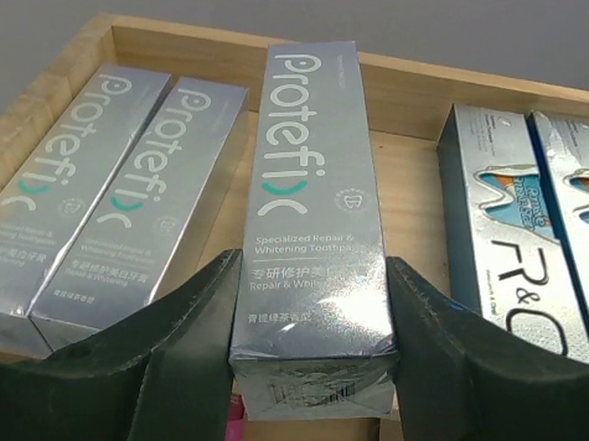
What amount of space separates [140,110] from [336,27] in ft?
0.885

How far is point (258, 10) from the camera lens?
0.447m

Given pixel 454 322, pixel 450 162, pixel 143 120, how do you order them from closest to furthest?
pixel 454 322 → pixel 143 120 → pixel 450 162

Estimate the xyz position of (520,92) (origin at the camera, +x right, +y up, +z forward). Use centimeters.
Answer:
(14.2, 8.1, 29.7)

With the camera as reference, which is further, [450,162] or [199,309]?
[450,162]

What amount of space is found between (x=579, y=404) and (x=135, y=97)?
0.896 feet

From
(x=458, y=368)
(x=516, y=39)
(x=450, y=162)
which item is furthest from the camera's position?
(x=516, y=39)

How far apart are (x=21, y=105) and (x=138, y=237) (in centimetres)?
9.7

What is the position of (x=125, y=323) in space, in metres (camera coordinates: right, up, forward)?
(-0.031, -0.019, 0.092)

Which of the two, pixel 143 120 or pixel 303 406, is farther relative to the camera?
pixel 143 120

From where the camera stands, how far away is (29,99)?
248 millimetres

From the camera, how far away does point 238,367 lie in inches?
4.83

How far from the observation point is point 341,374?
0.125 m

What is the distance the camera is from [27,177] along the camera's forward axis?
9.10 inches

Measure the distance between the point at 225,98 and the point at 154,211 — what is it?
0.296 ft

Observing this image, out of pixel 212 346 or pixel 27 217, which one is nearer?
pixel 212 346

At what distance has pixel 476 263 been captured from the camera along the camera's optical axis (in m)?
0.221

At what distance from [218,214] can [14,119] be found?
0.110 meters

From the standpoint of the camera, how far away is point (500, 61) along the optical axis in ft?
1.675

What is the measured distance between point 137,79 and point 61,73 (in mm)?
40

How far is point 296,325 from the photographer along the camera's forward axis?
0.125 m

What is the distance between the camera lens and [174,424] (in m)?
0.081

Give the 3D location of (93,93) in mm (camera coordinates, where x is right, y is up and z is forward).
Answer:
(-112, 71, 274)
